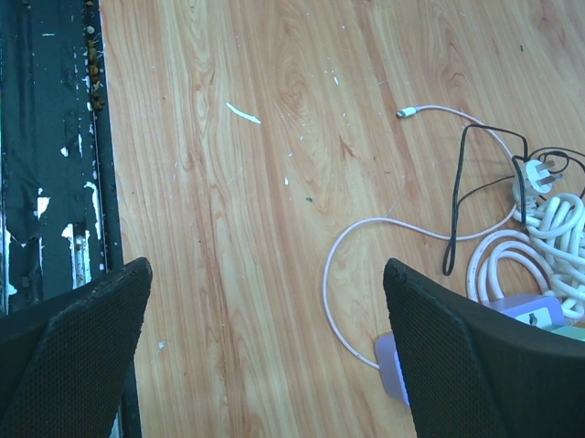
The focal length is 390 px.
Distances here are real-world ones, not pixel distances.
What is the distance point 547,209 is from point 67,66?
44.6 cm

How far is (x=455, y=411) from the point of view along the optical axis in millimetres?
88

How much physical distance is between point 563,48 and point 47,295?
64.8 cm

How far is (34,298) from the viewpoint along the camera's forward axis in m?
0.256

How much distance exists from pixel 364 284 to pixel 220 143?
0.170 m

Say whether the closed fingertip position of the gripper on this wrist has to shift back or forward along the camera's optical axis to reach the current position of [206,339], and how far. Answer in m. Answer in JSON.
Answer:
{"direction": "forward", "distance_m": 0.134}

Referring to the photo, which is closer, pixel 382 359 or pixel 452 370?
pixel 452 370

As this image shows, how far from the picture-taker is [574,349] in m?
0.066

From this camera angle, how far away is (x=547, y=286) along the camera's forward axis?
1.275 ft

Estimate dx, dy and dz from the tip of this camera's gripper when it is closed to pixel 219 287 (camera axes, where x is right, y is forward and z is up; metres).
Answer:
(-0.045, 0.148, -0.034)

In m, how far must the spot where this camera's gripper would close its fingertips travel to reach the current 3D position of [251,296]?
0.160

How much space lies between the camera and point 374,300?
1.095ft

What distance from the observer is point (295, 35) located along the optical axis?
38.9 centimetres

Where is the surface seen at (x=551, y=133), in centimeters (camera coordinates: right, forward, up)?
(30.5, 46.7, 10.1)

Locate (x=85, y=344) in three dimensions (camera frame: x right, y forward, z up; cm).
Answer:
(-5.2, 9.7, -3.2)

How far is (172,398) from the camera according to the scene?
0.265 m

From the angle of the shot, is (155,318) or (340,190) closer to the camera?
(155,318)

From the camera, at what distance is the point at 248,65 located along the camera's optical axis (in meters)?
0.362

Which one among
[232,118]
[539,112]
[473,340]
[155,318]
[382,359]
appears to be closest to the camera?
[473,340]

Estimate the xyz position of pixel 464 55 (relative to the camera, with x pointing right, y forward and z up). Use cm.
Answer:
(20.0, 45.9, 19.1)

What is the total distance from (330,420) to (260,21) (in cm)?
36.0

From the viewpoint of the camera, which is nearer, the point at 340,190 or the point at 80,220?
the point at 80,220

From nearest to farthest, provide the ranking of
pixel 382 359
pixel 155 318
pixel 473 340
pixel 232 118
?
pixel 473 340
pixel 155 318
pixel 382 359
pixel 232 118

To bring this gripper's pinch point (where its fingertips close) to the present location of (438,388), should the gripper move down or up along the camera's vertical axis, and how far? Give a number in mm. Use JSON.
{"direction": "down", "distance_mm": 23}

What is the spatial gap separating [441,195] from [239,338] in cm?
23.8

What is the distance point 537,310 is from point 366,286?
138 millimetres

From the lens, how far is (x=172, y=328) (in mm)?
278
